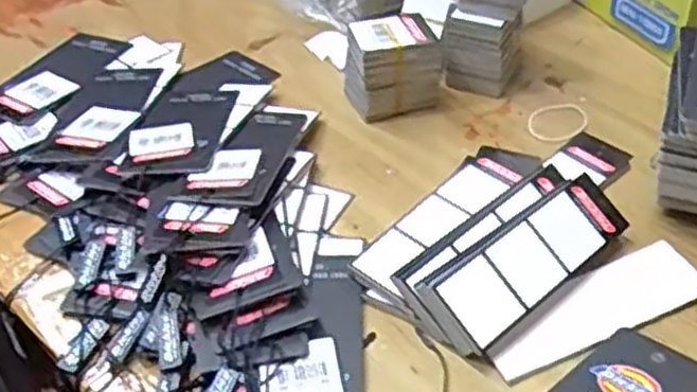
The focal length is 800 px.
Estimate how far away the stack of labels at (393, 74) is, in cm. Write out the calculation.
Opposite edges: (392, 15), (392, 117)
Actual span ≈ 6.5 cm
Span in pixels = 117 − 15 = 102 px
Distance = focal length × actual span / span in pixels = 800 × 6.5 / 102 = 51.0 cm
